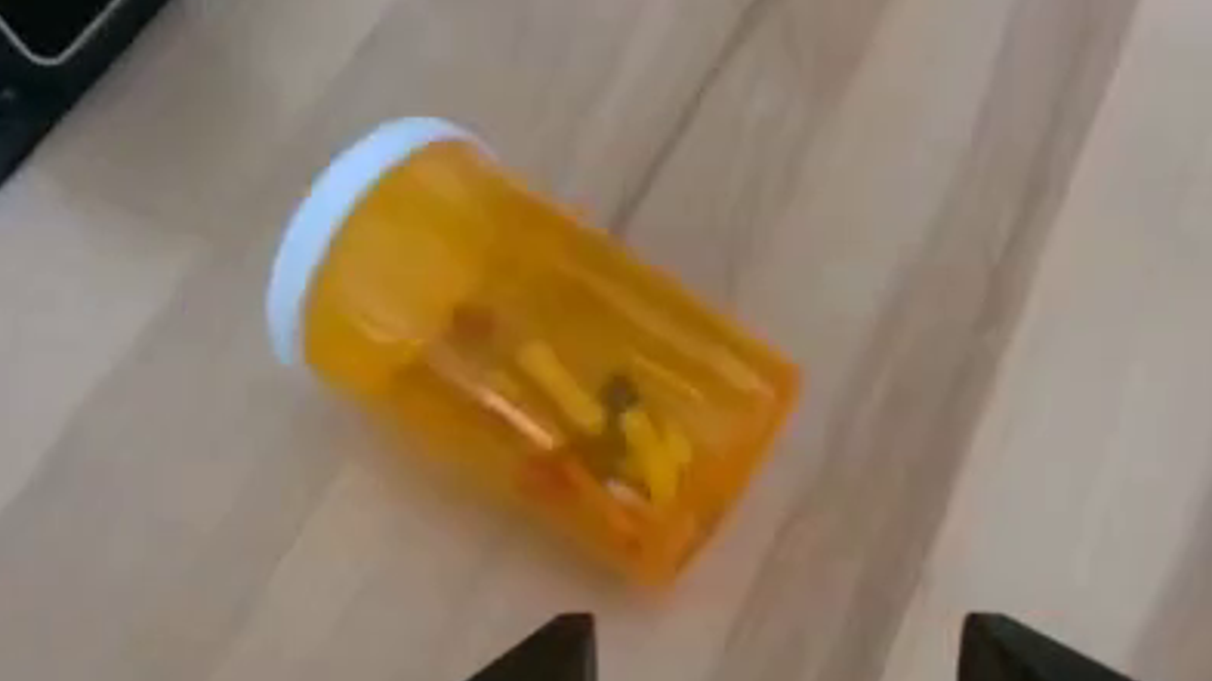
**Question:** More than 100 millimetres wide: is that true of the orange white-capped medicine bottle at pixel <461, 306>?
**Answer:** No.

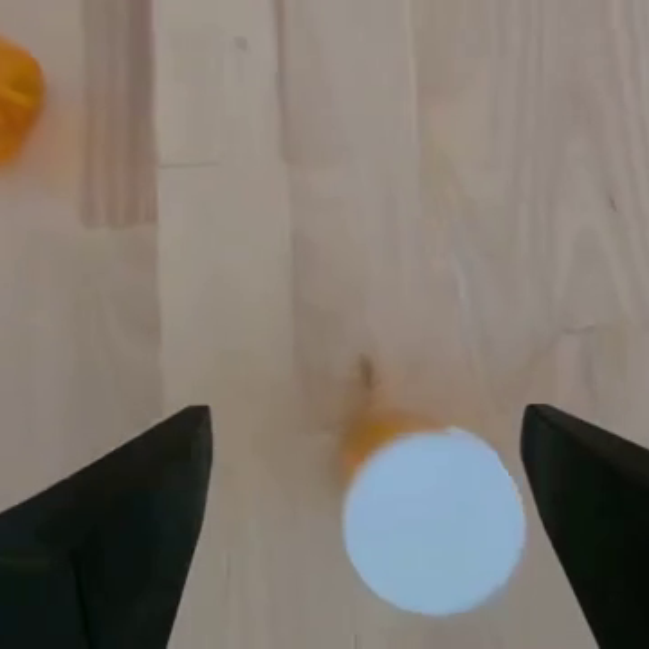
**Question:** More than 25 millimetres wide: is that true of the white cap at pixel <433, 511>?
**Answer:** Yes.

